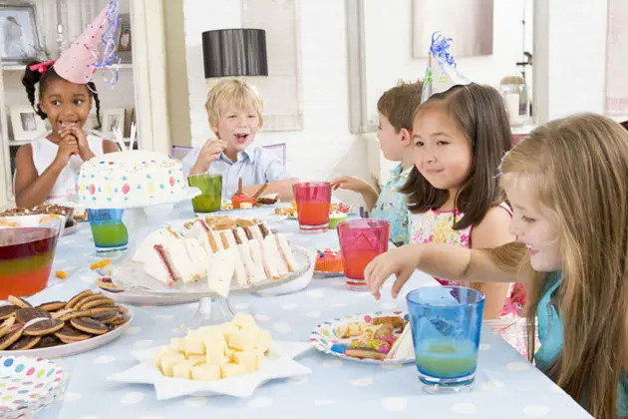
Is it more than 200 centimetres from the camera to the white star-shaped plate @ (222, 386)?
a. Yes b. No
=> b.
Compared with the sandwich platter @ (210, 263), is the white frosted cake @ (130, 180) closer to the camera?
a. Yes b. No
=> b.
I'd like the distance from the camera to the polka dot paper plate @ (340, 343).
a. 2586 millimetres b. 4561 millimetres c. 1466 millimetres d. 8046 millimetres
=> c.
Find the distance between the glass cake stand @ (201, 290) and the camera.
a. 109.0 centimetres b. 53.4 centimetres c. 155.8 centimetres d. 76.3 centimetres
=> c.
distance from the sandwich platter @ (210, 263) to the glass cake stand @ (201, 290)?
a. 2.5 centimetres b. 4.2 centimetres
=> b.
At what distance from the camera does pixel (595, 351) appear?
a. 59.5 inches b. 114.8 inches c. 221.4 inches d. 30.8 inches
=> a.
